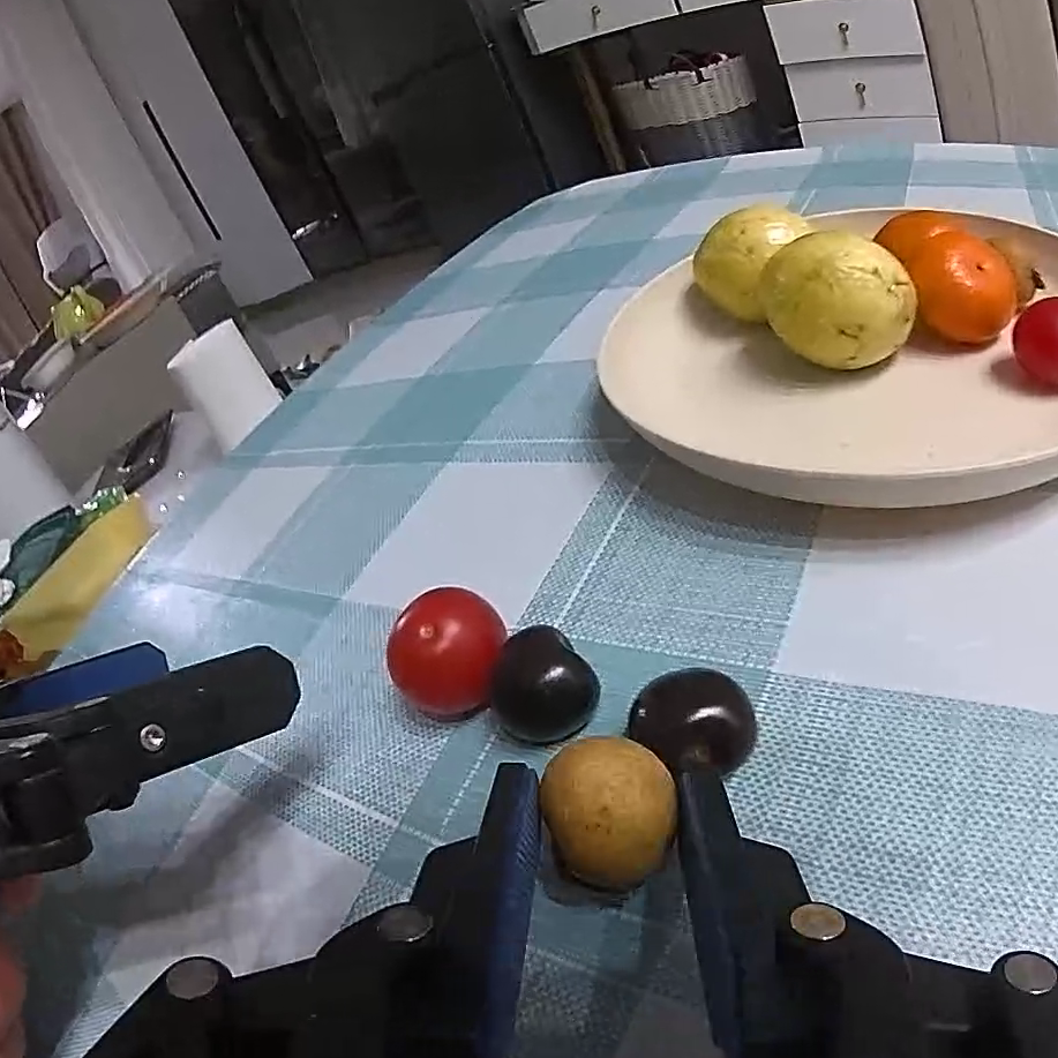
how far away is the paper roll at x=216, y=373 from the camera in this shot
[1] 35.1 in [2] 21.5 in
[2]
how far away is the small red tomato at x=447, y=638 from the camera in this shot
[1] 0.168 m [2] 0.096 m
[1]
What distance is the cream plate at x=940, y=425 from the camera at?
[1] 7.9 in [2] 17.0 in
[1]
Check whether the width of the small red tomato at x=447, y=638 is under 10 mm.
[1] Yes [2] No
[2]
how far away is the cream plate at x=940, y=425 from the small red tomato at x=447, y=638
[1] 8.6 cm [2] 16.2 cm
[2]
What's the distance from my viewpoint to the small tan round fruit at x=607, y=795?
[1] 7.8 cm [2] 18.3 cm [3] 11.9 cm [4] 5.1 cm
[3]
